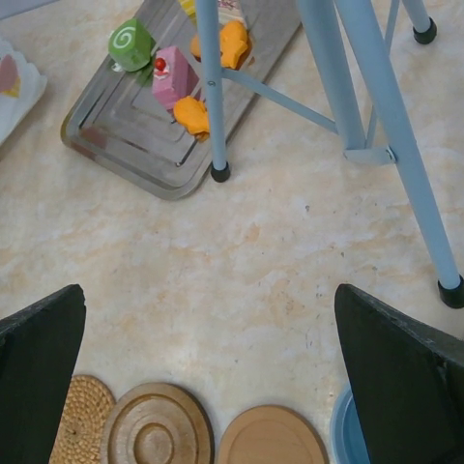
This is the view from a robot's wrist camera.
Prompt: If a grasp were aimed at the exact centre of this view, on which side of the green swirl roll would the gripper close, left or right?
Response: right

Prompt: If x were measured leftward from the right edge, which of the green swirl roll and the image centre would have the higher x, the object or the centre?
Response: the object

